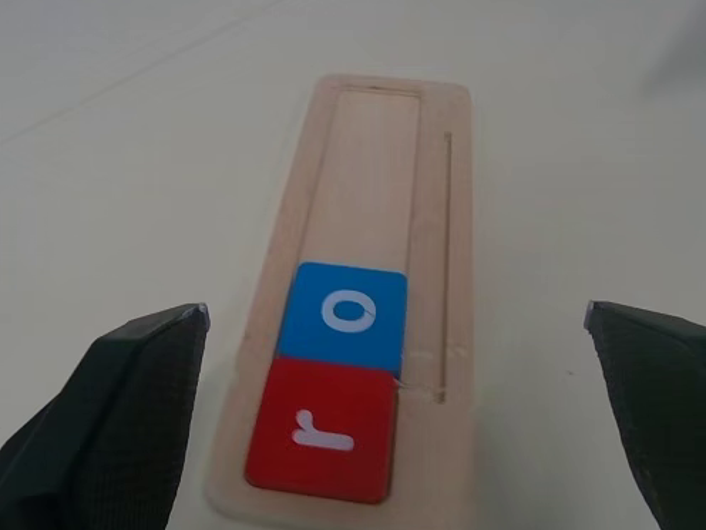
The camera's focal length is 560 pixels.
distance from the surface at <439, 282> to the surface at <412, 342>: 0.9 inches.
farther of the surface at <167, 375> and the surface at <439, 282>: The surface at <439, 282>.
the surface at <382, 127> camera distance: 8.1 inches.
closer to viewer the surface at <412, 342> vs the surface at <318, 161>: The surface at <412, 342>.
